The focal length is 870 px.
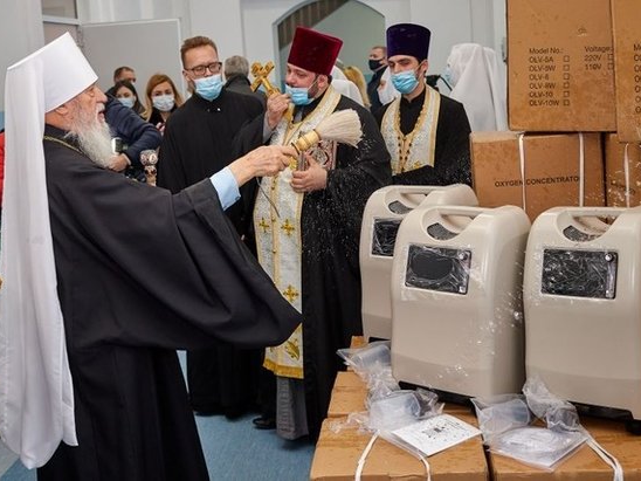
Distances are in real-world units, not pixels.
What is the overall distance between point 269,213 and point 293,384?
0.68m

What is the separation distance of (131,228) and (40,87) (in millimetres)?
405

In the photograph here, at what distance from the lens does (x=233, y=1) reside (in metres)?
10.0

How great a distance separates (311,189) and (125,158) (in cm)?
148

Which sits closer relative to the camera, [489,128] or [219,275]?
[219,275]

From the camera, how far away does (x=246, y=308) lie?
2090 mm

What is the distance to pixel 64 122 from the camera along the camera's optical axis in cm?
222

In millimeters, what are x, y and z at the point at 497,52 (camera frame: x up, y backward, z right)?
(1786, -8291, 1679)

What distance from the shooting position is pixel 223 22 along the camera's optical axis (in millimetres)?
10067

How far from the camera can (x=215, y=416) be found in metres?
3.89

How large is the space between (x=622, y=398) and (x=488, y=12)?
8.45 m

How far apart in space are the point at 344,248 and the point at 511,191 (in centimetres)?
121

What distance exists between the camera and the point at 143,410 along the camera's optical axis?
220 cm

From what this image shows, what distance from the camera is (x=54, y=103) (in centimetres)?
218

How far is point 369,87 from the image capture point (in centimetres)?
827

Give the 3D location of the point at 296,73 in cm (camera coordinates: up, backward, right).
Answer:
(63, -327, -9)

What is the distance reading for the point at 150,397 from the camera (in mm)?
2202

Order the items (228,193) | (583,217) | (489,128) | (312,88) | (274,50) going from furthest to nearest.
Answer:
(274,50), (489,128), (312,88), (228,193), (583,217)

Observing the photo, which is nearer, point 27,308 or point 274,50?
point 27,308

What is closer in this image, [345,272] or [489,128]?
[345,272]

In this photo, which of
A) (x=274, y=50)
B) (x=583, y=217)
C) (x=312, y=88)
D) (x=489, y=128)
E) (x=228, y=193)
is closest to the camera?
(x=583, y=217)

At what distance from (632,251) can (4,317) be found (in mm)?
1453

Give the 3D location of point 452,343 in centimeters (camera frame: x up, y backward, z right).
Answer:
(-20, -169, 25)
